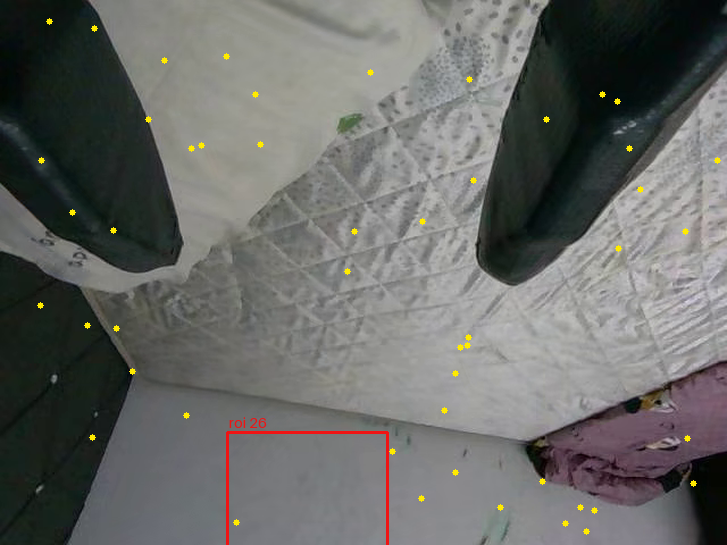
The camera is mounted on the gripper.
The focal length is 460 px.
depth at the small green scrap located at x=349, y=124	431mm
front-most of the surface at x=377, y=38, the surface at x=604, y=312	The surface at x=377, y=38
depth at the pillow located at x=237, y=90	352mm
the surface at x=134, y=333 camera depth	1096mm
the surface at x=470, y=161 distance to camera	567mm
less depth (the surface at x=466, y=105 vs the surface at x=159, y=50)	The surface at x=159, y=50
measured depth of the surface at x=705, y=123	493mm
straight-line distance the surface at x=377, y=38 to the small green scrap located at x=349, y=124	94mm
